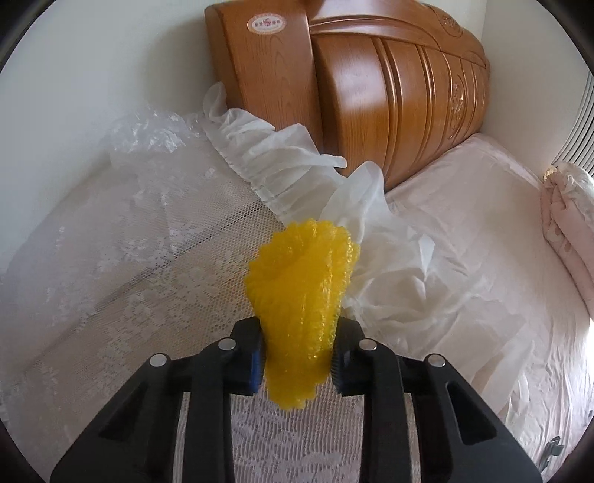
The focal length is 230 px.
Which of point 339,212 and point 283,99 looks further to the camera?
point 283,99

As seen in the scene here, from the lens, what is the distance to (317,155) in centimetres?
20.4

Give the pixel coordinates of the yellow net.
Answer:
[303, 297]

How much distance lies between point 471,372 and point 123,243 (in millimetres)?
304

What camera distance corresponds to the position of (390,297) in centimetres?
13.9

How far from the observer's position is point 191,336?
0.134m

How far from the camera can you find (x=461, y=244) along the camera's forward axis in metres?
0.523

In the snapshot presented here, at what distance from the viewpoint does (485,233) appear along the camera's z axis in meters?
0.543

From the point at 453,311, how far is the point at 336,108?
344 mm

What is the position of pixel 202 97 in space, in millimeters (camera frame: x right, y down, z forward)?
(-166, -259, 317)

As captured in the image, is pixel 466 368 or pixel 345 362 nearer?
pixel 345 362

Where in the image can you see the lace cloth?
(111, 297)

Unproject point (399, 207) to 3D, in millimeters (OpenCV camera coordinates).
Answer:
(284, -103, 586)

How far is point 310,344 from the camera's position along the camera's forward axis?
0.279 feet

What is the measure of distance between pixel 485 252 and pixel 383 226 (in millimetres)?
597

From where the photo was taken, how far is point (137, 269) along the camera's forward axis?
16.0 cm

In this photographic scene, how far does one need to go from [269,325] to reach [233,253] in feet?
0.283

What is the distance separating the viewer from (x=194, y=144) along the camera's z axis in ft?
0.839
